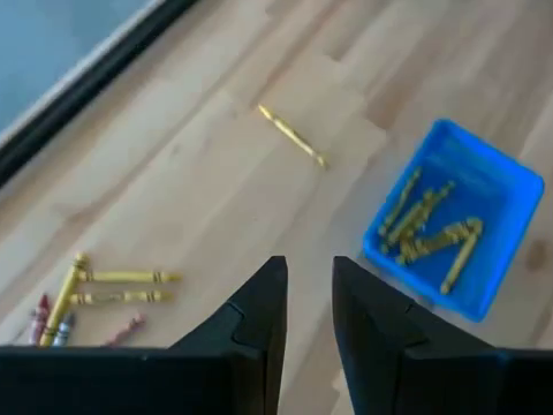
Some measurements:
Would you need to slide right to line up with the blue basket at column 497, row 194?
yes
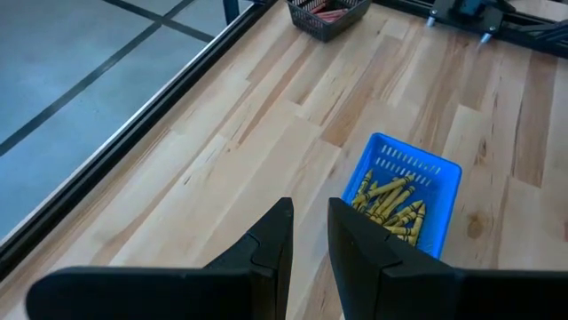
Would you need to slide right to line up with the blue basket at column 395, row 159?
yes
